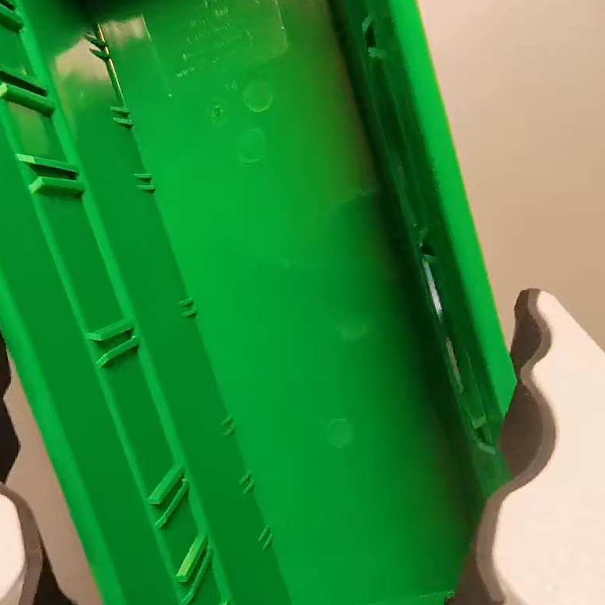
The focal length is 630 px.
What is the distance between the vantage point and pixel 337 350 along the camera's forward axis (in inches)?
7.98

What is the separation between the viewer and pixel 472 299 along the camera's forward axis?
12.2 centimetres

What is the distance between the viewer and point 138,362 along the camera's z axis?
165 millimetres

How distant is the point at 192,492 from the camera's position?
173 mm

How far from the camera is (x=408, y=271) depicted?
0.633 feet

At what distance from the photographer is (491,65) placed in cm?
23.7

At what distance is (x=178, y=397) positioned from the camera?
179mm
